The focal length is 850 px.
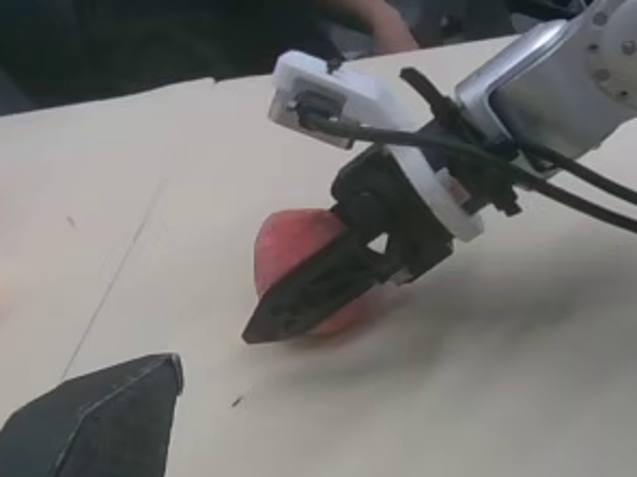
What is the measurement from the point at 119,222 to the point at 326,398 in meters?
0.286

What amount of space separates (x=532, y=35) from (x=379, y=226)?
0.108 metres

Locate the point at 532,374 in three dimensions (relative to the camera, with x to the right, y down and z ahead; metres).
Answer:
(0.099, 0.064, 0.386)

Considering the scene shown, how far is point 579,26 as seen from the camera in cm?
34.5

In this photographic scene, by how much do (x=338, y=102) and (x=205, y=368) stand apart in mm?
161

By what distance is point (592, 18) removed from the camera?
34.1 cm

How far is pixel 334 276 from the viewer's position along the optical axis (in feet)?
1.313

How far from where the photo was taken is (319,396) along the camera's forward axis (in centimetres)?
40.9

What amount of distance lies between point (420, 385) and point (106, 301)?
0.778 ft

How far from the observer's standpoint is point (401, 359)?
0.416 meters

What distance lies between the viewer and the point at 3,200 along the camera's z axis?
2.315ft

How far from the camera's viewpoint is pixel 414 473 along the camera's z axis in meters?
0.353

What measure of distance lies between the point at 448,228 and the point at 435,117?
5.0 centimetres

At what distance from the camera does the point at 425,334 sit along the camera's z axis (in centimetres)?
42.9

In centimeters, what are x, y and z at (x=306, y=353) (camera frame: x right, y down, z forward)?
(-0.6, 6.0, 43.9)

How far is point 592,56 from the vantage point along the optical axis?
34.6 cm

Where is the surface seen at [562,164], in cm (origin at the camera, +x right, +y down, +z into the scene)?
(10.8, -3.3, 37.5)

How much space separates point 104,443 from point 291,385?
13.64 inches
